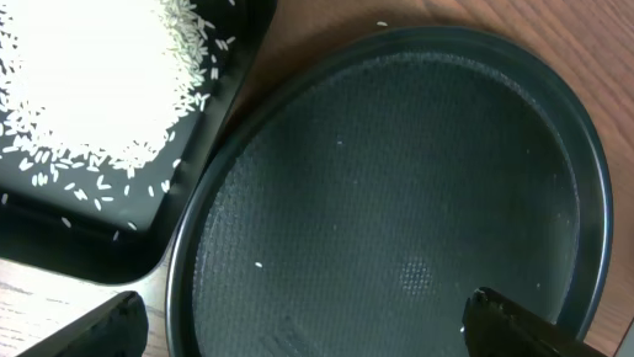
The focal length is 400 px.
From the camera's viewpoint, the farther of the surface at (235, 251) and the surface at (73, 265) is the surface at (235, 251).
Taking the surface at (31, 155) as the reference, the surface at (496, 80) is farther away by nine centimetres.
The front-to-back separation from the surface at (300, 154) back to the surface at (544, 216) is eight centimetres.
The distance from the surface at (300, 154) to the surface at (31, 155) is fifteen centimetres.
Between the surface at (544, 216) and the surface at (235, 251), the distance is twenty-six centimetres.
The camera is separated from the surface at (271, 218) by twenty-six centimetres.
